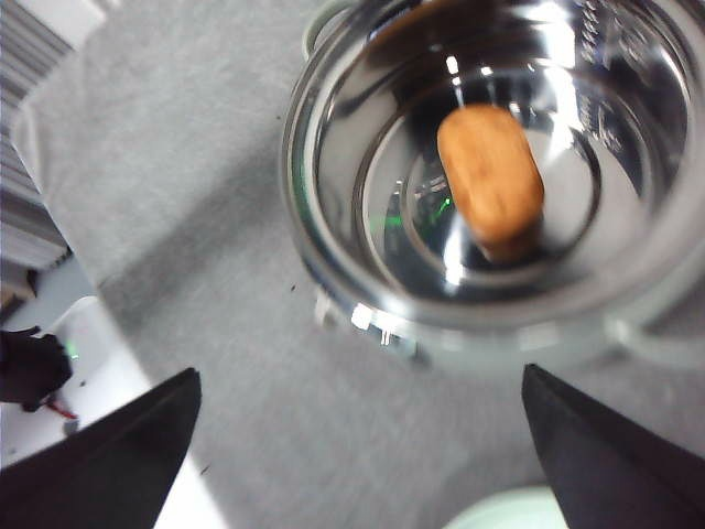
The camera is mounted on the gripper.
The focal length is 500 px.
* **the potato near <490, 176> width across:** 51 mm
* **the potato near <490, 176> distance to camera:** 291 mm
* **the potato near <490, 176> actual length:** 108 mm
